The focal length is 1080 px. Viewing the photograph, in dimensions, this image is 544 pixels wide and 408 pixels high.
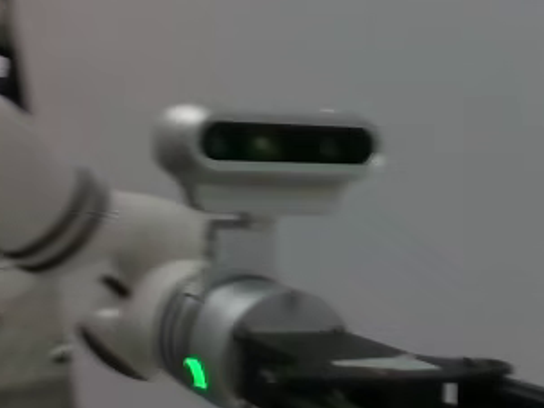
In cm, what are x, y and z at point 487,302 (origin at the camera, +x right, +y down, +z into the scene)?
(18.3, 8.4, 91.3)

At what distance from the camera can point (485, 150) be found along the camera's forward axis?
35.28 inches

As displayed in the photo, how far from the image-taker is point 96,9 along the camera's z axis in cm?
92.9

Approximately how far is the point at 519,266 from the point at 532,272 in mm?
11

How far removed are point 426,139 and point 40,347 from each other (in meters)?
2.811

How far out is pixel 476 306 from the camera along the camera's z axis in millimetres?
914

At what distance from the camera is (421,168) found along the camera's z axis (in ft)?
2.982

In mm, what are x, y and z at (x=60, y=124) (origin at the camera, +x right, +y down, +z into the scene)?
(-179, -67, 943)

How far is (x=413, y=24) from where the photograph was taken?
2.930 ft

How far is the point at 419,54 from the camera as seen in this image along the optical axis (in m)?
0.895

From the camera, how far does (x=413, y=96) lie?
2.951ft

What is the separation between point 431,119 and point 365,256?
0.130 meters

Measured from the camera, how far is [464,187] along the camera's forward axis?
905 mm

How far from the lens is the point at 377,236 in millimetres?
921

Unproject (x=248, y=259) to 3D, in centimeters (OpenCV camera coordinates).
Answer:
(-1.4, 3.2, 63.6)

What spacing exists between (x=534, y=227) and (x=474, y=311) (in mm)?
88

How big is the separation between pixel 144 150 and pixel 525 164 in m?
0.323
